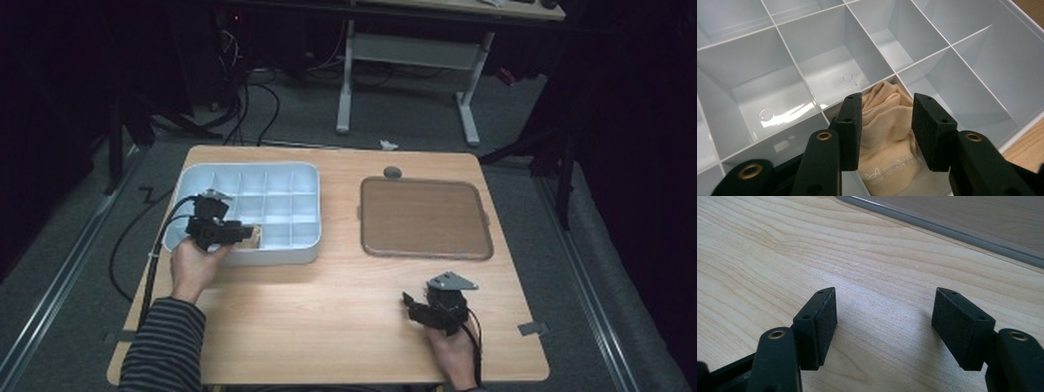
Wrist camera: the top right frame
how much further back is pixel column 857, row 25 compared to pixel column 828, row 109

1.4 in.

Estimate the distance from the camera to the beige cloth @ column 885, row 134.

5.4 in.

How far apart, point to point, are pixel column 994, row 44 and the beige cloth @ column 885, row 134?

5.9 in.

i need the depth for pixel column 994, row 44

7.1 in.

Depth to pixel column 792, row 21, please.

5.5 in.

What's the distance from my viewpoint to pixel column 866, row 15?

7.1 in.

